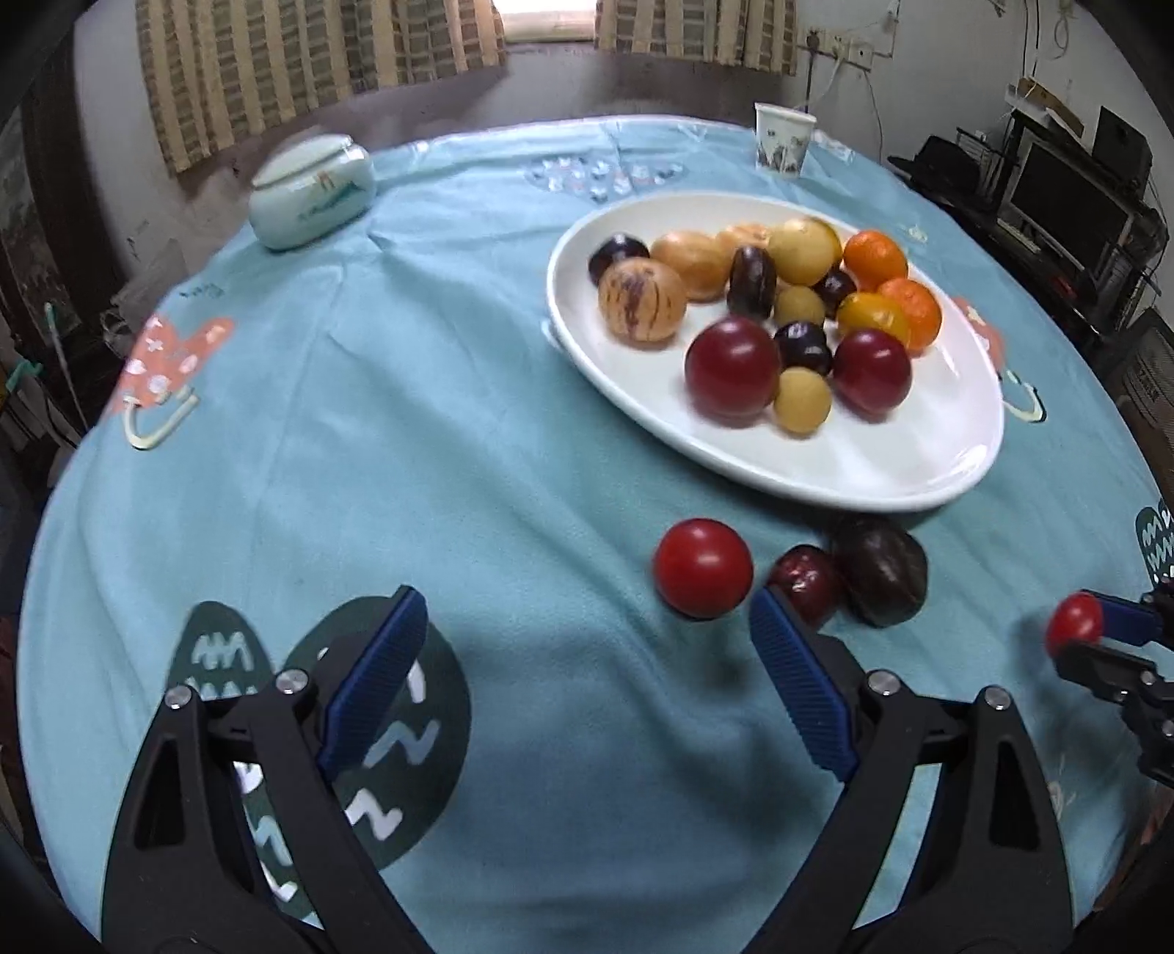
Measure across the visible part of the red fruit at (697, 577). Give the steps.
Actual size ≈ 3.0 cm
Opposite edges: (676, 609), (730, 528)
Size in the image = √((730 - 676)² + (609 - 528)²) = 97 px
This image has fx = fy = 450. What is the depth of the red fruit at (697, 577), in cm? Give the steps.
Distance from the camera = focal length · actual size / size in the image = 450 · 3.0 / 97 = 13.9 cm
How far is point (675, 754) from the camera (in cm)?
11.6
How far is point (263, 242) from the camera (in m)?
0.315
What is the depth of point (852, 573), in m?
0.122
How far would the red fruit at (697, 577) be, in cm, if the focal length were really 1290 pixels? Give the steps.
Distance from the camera = focal length · actual size / size in the image = 1290 · 3.0 / 97 = 39.9 cm
